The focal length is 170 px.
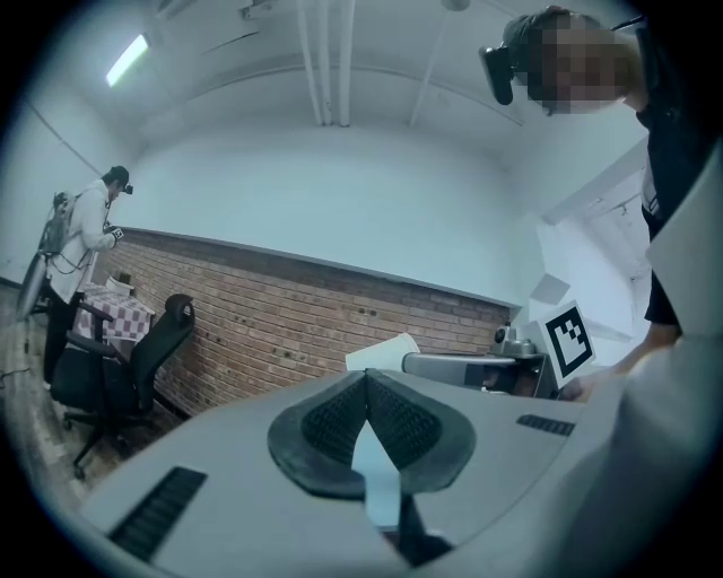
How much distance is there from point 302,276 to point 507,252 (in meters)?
1.496

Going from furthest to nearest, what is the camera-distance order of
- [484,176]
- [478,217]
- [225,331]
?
[484,176]
[478,217]
[225,331]

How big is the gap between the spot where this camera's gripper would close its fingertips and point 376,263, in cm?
86.7

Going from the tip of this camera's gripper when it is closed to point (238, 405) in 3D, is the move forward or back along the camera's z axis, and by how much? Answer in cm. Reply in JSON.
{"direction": "back", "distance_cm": 5.4}

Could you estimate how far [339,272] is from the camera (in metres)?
1.065

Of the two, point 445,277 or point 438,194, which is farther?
point 438,194

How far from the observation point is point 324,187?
1.044 meters

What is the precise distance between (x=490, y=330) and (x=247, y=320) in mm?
1664

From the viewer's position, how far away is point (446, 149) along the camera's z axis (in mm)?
1257

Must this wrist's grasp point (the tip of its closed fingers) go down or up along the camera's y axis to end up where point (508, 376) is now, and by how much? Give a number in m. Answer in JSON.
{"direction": "down", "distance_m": 0.029}

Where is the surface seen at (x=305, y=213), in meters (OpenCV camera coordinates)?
(-0.361, -0.459, 0.992)

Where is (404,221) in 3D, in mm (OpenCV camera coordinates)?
(265, -414, 1028)

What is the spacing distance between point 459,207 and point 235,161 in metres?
1.873

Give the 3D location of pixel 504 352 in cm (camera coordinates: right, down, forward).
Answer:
(15.6, 7.3, 15.0)

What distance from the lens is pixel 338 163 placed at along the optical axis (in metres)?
1.105

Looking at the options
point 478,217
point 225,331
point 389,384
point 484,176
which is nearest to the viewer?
point 389,384

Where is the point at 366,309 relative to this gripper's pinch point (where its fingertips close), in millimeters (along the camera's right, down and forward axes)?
(13, 86, 916)

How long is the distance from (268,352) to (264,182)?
1180 mm

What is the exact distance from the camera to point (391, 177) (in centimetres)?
110.4

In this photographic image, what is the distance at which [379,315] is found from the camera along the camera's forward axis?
1024 millimetres

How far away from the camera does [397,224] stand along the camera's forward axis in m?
1.020

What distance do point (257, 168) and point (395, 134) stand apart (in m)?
1.240

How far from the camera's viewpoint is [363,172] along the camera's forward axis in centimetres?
109.9

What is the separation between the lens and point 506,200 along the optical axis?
118.5 cm

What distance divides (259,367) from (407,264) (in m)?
1.091

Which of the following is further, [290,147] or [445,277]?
[290,147]
